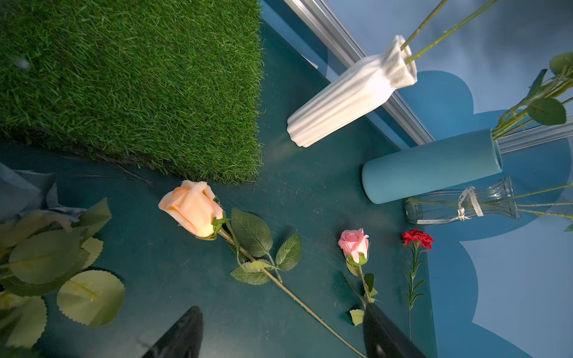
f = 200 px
Q1. Sorting the white ribbed vase at (380, 73) and the blue vase at (440, 164) by pixel row counted from the top, largest first, which ends up first in the list: the white ribbed vase at (380, 73) or the blue vase at (440, 164)?
A1. The blue vase

Q2. Is the claim 'the white ribbed vase at (380, 73) is nearer the camera than the red carnation' true?
A2. Yes

Q3. Suppose the photo is turned upside down. Does the white ribbed vase at (380, 73) end up nearer the bottom than the red carnation?
A3. Yes

Q4. If the camera turned away from the red carnation by mistake, from which edge of the view would the red carnation leave, right or left?
A4. Right

Q5. If a portrait-mode effect kept the foreground crisp and blurred the background, which of the white ribbed vase at (380, 73) or the red carnation would end up sharper?
A5. The white ribbed vase

Q6. To tow the blue vase at (440, 164) further from the centre of the photo, which side of it should the rope be tied to, left or right?
A6. Right

